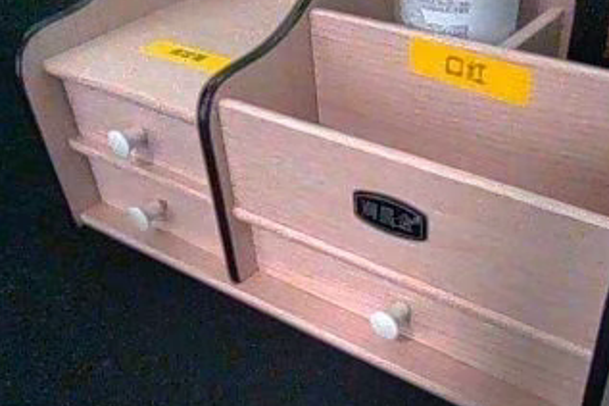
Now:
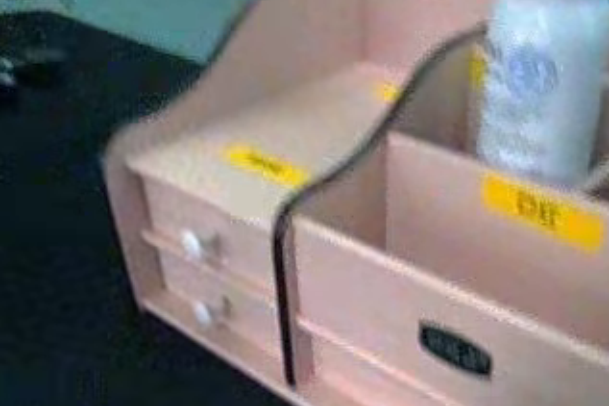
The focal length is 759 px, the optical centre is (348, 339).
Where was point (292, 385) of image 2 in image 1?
[237, 282]
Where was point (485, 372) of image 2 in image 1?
[422, 234]
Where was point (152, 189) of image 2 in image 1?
[74, 91]
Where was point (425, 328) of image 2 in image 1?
[360, 198]
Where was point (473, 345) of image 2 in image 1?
[408, 208]
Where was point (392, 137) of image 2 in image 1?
[316, 12]
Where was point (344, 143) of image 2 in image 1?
[269, 29]
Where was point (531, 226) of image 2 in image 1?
[459, 84]
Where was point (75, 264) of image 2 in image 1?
[8, 187]
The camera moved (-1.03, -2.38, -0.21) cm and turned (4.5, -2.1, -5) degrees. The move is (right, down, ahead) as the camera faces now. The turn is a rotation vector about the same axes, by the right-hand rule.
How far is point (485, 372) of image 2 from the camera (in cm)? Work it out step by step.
In image 1: (422, 234)
Lens distortion: small
Without the rotation = (422, 234) rotated by (-4.5, 2.1, 5) degrees = (456, 302)
Parallax in y = 302 - 372 = -70 px
Pixels from centre = 302 - 339 = -37 px
Depth = (focal length · move down - pixels from centre · move ahead) / parallax = (759 · (-2.38) - (-37) · (-0.21)) / (-70) = (-1806.42 - 7.77) / (-70) = -1814.19 / (-70) = 25.9 cm
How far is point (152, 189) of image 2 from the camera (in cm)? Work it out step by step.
In image 1: (74, 91)
Lens distortion: small
Without the rotation = (74, 91) rotated by (-4.5, 2.1, 5) degrees = (130, 137)
Parallax in y = 137 - 189 = -52 px
Pixels from centre = 137 - 339 = -202 px
Depth = (focal length · move down - pixels from centre · move ahead) / parallax = (759 · (-2.38) - (-202) · (-0.21)) / (-52) = (-1806.42 - 42.42) / (-52) = -1848.84 / (-52) = 35.6 cm
